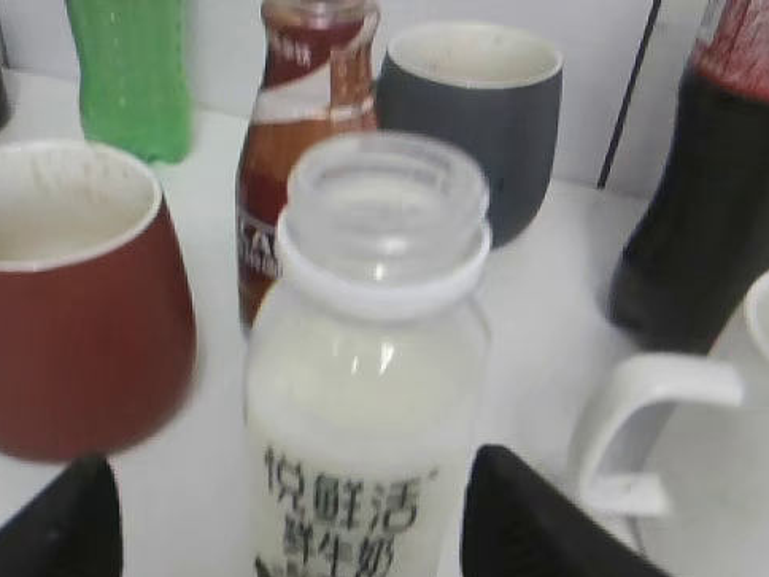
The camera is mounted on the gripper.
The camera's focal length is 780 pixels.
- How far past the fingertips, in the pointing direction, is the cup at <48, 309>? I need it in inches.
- Looks like 4.2in.
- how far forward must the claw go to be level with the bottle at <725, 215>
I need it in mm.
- About 164mm along the axis.
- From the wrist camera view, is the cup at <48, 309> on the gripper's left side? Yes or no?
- Yes
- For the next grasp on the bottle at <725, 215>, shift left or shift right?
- Hmm, right.
